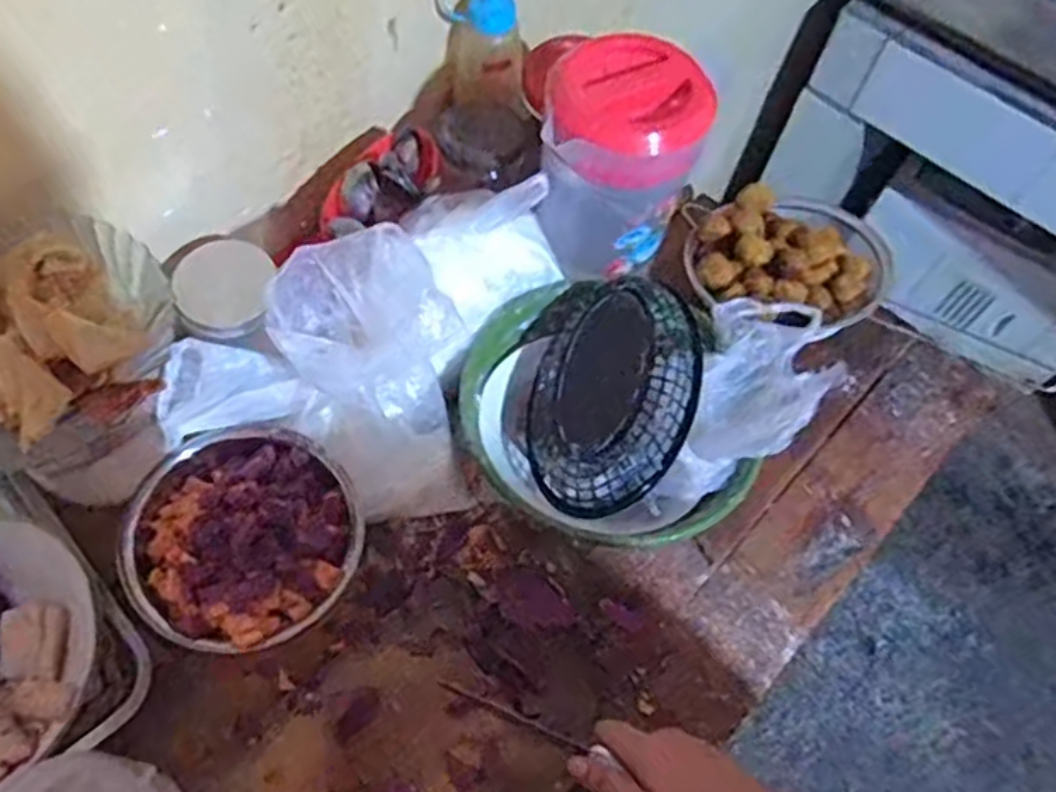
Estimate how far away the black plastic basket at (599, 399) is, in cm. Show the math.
Opposite edges: (610, 279), (610, 517)
True size ≈ 19.1 cm
Size in the image = 517 − 279 = 238 px
Focal length ≈ 830 px
Distance = focal length × true size ÷ size in the image = 830 × 19.1 ÷ 238 = 66.6 cm
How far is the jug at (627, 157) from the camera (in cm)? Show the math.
Opposite edges: (624, 32), (624, 272)
True size ≈ 20.3 cm
Size in the image = 272 − 32 = 240 px
Distance = focal length × true size ÷ size in the image = 830 × 20.3 ÷ 240 = 70.2 cm
